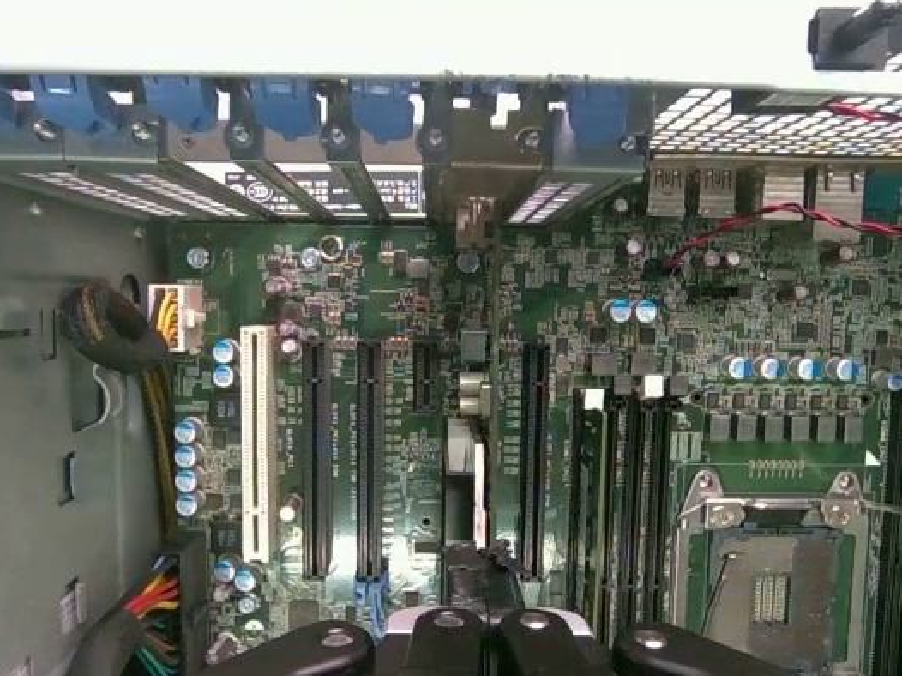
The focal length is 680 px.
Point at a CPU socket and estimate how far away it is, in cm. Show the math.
Location: (775, 582)
Endpoints: (673, 572), (866, 583)
Span in pixels = √((866 − 673)² + (583 − 572)²) = 193 px
Actual span ≈ 7.8 cm
Depth = focal length × actual span / span in pixels = 680 × 7.8 / 193 = 27.5 cm
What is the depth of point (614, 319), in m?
0.25
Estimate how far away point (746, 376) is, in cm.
25.6
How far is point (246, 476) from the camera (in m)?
0.24
